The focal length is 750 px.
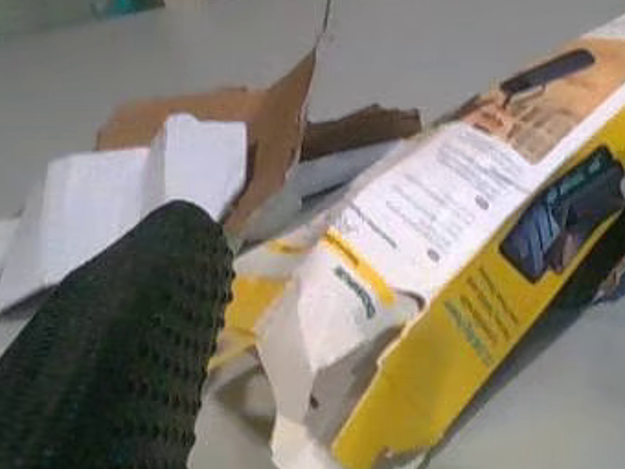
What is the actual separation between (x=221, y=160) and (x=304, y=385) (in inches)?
4.90

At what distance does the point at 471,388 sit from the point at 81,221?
6.69 inches

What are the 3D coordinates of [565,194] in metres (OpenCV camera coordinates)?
(0.073, -0.012, 0.209)

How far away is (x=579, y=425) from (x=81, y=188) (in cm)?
21.1

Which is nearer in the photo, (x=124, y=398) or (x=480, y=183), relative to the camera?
(x=124, y=398)

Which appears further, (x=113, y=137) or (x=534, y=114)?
(x=113, y=137)

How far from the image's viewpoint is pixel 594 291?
23.7 cm

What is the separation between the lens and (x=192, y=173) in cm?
29.1

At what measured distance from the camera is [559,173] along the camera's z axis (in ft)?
0.68

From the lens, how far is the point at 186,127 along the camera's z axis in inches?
11.73

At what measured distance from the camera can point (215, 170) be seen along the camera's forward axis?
29.3 cm

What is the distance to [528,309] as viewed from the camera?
0.21 m

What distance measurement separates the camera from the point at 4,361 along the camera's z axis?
73 mm

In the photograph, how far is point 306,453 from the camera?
198 millimetres

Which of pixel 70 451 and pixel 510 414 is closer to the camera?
pixel 70 451

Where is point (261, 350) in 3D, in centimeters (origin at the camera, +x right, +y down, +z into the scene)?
(-1.3, 2.9, 19.9)

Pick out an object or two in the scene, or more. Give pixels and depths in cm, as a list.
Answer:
- yellow carton (548,208): 20.8 cm

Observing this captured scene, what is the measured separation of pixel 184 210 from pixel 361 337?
106mm
